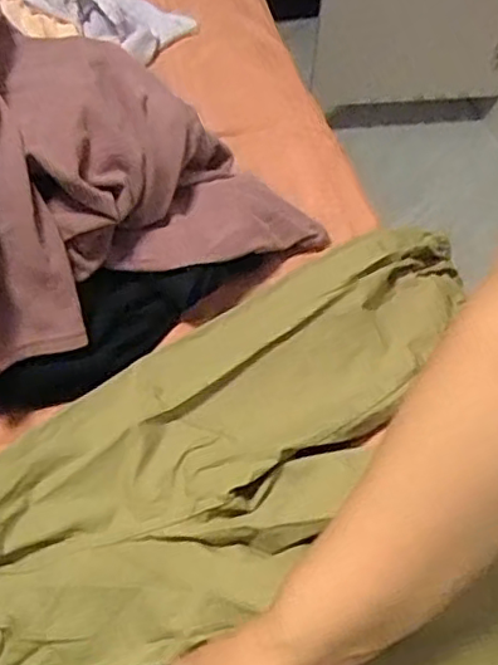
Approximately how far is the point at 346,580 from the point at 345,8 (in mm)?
1236

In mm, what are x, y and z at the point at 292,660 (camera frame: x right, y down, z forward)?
(20, 153, 335)

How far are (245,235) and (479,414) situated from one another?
34.7 centimetres

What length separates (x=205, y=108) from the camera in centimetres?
81.4

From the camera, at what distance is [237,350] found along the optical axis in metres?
0.57

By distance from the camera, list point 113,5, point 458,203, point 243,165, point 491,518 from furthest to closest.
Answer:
point 458,203 > point 113,5 > point 243,165 > point 491,518

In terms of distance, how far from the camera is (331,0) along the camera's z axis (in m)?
1.32

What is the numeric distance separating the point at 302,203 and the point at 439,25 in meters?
0.90

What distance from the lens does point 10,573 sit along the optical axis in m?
0.48

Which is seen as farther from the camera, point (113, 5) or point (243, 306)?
point (113, 5)

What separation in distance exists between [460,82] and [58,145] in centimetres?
129.3

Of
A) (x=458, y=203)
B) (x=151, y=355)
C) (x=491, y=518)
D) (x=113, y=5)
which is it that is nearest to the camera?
(x=491, y=518)

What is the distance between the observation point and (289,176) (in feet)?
2.56

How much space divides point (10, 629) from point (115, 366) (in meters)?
0.23

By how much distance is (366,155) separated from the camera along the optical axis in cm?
162.3

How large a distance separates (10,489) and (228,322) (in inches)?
8.85

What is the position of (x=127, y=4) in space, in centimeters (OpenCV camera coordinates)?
(-15.8, -42.5, 92.7)

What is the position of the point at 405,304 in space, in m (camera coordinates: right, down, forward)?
(0.137, -0.024, 0.648)

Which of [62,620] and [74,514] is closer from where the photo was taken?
[62,620]

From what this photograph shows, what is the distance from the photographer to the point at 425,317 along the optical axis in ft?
2.11

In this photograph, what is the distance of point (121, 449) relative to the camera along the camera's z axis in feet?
1.70

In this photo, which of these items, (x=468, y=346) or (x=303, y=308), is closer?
(x=468, y=346)

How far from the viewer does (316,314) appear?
0.60 metres
